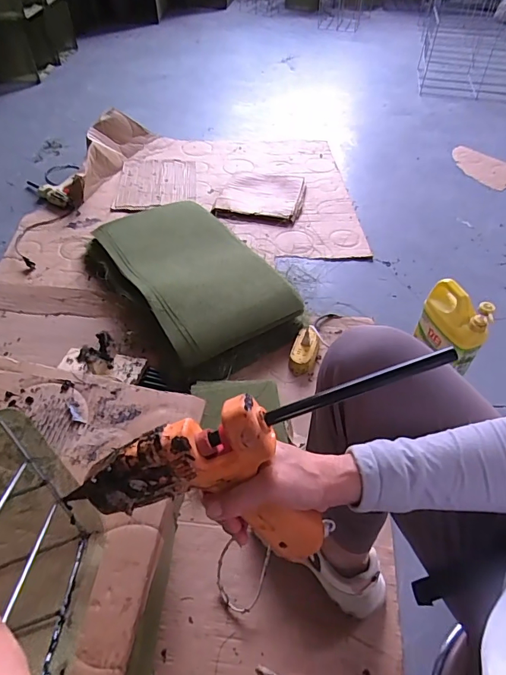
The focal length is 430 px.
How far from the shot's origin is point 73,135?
5.922 ft

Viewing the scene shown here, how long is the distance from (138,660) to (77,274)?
0.935 metres

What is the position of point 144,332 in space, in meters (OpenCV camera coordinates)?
(-0.256, -0.012, 1.033)

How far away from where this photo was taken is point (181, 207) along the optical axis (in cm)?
134.3

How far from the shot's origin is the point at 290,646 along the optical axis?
26.43 inches

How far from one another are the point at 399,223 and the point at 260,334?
0.694 m

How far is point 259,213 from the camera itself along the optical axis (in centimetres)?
142.2

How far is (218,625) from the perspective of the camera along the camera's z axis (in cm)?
68.8

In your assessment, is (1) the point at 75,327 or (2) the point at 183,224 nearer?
(1) the point at 75,327

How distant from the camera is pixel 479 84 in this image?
7.167 ft

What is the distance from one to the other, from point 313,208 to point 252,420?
1255 mm

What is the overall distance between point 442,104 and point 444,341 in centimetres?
170.6

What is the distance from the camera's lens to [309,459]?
0.359 meters

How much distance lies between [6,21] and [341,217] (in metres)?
1.866

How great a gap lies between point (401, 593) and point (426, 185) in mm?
1387

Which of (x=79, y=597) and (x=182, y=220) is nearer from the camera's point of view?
(x=79, y=597)

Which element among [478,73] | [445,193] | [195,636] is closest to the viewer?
[195,636]

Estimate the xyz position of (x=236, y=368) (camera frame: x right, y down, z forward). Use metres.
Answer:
(-0.038, 0.071, 1.015)

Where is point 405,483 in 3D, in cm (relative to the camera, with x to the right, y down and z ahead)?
(12.6, 12.1, 35.6)

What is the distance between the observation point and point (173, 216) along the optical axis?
4.373 ft

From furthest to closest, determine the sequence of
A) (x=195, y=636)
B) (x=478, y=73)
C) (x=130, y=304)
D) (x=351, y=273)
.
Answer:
1. (x=478, y=73)
2. (x=351, y=273)
3. (x=130, y=304)
4. (x=195, y=636)

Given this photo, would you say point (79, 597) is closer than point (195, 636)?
Yes

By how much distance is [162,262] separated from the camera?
1103 millimetres
